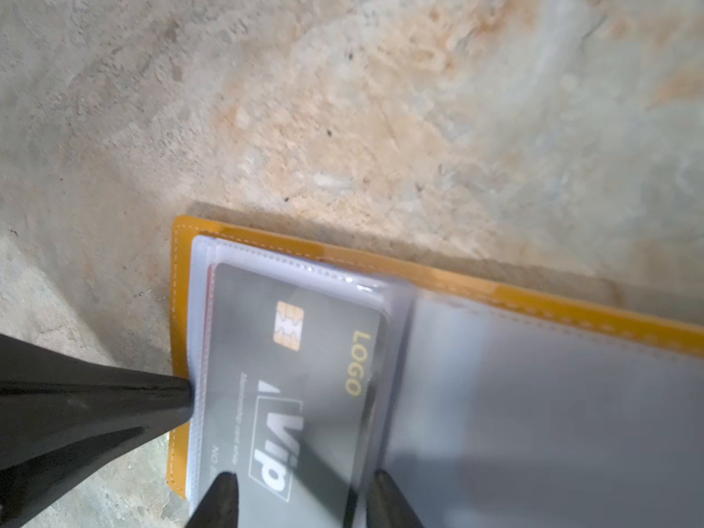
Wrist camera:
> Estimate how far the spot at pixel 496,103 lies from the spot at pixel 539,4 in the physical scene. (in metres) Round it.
0.02 metres
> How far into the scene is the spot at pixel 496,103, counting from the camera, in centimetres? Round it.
9 centimetres
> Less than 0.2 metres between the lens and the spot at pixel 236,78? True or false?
true
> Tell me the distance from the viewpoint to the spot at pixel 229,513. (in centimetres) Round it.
7 centimetres
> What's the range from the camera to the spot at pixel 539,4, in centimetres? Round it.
8 centimetres
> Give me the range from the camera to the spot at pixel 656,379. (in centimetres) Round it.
8 centimetres
